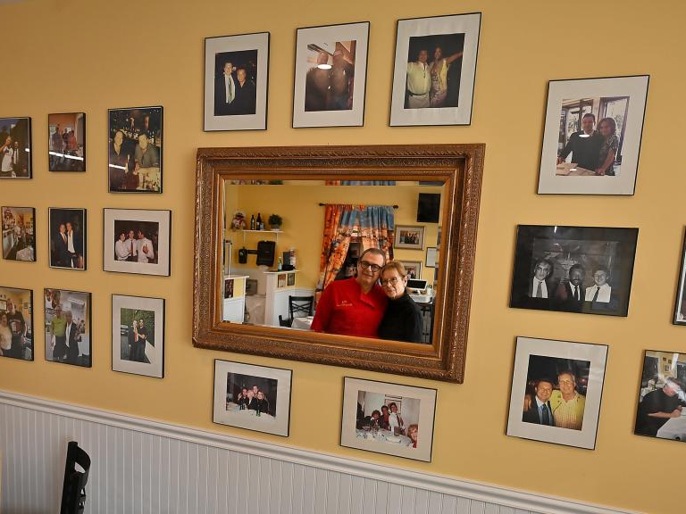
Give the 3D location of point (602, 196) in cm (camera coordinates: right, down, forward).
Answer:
(83, -19, 107)

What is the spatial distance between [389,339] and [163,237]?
1.05 metres

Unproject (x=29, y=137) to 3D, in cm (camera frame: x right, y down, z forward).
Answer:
(-145, -55, 177)

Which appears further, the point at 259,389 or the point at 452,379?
the point at 259,389

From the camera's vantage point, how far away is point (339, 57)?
129 cm

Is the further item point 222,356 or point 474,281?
point 222,356

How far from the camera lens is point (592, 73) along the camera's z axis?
1.05 m

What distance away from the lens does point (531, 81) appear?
3.65 feet

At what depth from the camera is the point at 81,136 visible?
5.49 ft

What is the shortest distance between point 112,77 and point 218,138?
23.0 inches

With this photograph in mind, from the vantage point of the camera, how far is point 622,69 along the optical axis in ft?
3.37

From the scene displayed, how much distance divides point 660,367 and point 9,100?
2887 mm

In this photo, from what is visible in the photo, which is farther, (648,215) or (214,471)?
(214,471)

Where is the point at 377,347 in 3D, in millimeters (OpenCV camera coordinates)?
(135, 344, 1327)

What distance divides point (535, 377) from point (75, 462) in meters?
1.87

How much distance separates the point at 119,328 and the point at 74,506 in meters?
0.67

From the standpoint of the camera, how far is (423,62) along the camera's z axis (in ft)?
3.95

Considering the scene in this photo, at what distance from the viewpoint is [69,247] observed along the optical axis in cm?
174

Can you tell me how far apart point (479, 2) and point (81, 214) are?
1.85 m

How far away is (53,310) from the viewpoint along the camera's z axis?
182 cm

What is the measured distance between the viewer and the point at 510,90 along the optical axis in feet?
3.72
